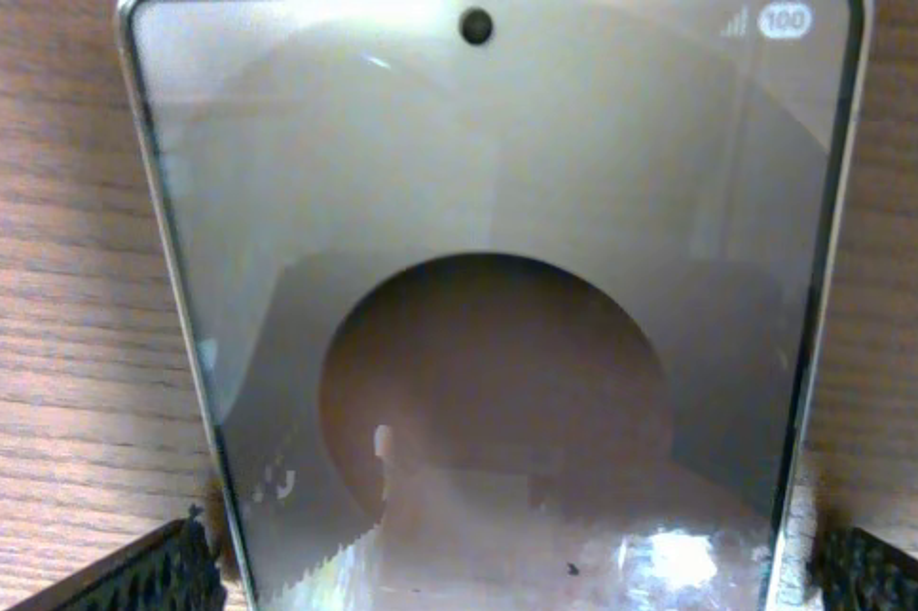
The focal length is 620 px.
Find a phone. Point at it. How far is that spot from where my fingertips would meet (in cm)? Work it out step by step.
Where the fingertips would meet: at (525, 560), depth ≈ 9.5 cm
Phone: at (499, 192), depth ≈ 7.2 cm
Ahead = object depth - fingertip depth = 7.2 - 9.5 = -2.3 cm
Right of the fingertips ≈ -0.3 cm
Down from the fingertips ≈ -5.1 cm
Straight-line distance = √(ahead² + right² + down²) = √((-2.3)² + (-0.3)² + (-5.1)²) = 5.6 cm
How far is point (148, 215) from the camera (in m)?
0.080
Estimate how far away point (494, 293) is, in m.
0.077
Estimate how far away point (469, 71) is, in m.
0.066
